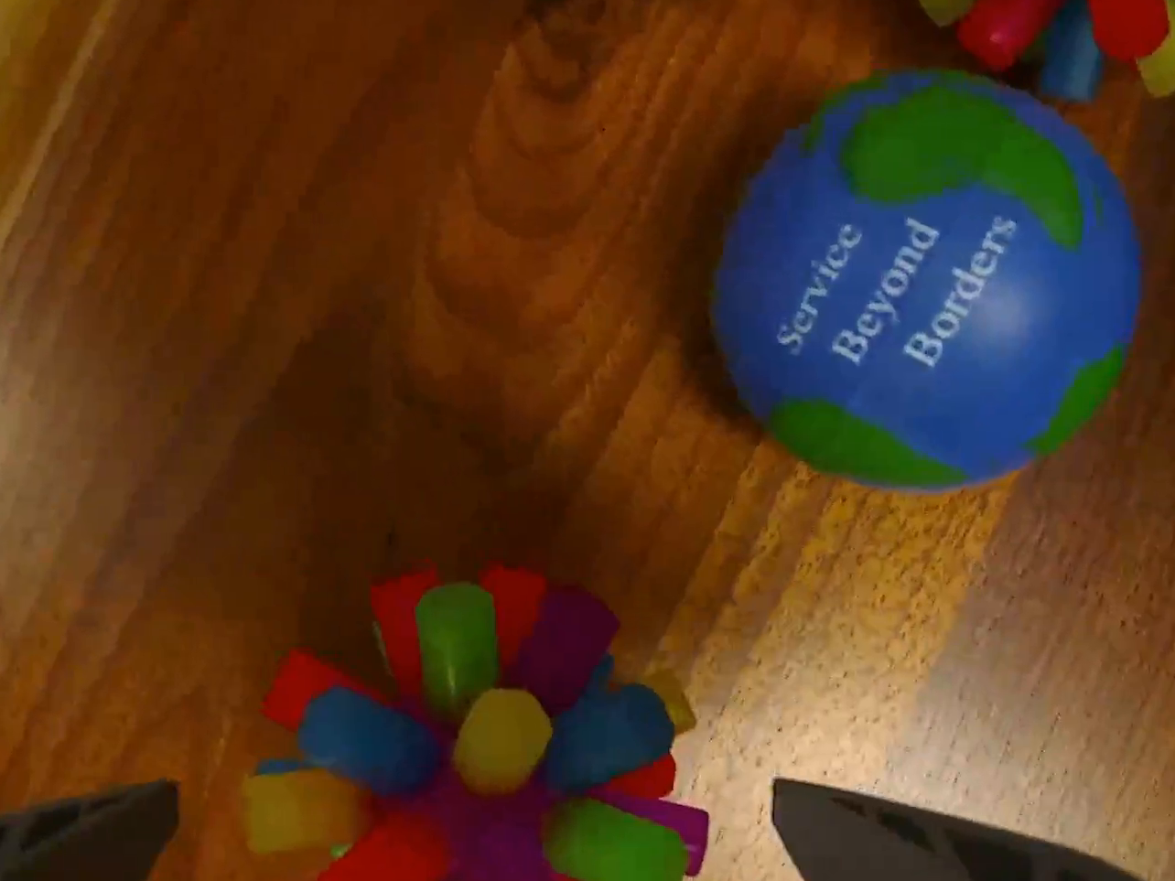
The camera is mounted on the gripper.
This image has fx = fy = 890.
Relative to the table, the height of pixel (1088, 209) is 0.06m.
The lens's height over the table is 0.18m.
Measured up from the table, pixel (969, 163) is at 0.06m.
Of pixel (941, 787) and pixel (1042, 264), pixel (941, 787) is lower.
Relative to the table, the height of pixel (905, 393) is 0.06m.
